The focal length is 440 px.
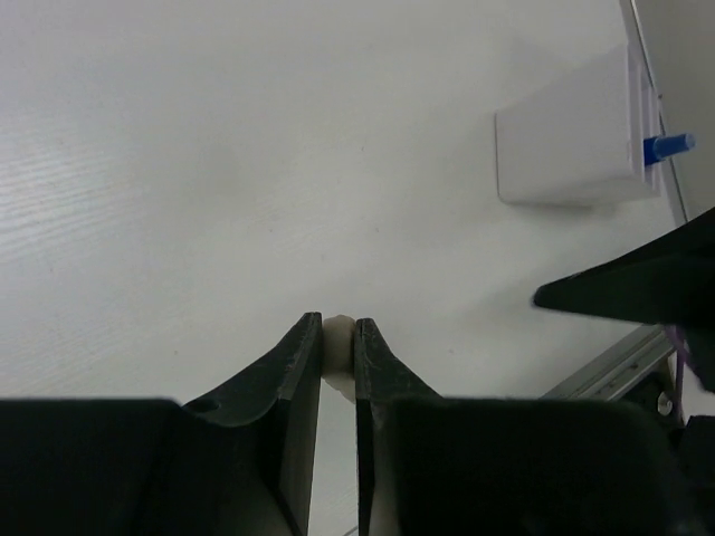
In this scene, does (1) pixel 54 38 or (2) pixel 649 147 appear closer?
(1) pixel 54 38

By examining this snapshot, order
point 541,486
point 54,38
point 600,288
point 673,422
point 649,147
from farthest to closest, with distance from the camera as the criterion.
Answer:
point 673,422, point 649,147, point 54,38, point 600,288, point 541,486

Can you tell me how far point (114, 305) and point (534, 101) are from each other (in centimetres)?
37.0

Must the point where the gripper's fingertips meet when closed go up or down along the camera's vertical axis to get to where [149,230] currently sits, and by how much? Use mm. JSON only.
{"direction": "up", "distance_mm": 48}

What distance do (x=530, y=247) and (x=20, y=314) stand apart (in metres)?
0.425

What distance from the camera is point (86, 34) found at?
284mm

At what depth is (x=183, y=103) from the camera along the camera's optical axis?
1.009 feet

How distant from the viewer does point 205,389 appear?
311mm

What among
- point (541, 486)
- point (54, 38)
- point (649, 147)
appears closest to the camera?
point (541, 486)

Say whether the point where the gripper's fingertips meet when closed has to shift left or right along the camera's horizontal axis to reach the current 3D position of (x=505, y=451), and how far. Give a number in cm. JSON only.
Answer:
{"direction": "right", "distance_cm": 1.7}

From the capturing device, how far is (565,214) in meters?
0.463

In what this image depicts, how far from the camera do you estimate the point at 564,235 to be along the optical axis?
1.514ft

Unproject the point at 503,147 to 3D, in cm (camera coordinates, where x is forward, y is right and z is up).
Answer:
(41.4, 14.3, 12.1)

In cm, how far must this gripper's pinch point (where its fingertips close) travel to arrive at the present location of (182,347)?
19.6

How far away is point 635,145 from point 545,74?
0.159m

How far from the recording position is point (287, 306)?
0.337m

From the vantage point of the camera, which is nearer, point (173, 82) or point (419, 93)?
point (173, 82)

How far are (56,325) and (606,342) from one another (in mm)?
521

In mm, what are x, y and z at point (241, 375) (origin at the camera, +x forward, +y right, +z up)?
(93, -24, -21)

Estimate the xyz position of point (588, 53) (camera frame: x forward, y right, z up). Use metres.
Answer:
(0.485, 0.264, 0.250)

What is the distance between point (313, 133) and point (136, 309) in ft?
0.610

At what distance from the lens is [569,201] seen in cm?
42.4

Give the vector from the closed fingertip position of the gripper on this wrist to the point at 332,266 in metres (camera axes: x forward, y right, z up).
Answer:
(0.203, -0.011, 0.024)

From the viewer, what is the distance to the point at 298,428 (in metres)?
0.087

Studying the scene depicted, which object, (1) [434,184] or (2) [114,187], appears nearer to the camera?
(2) [114,187]

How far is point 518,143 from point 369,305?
0.663ft

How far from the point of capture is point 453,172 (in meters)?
0.403
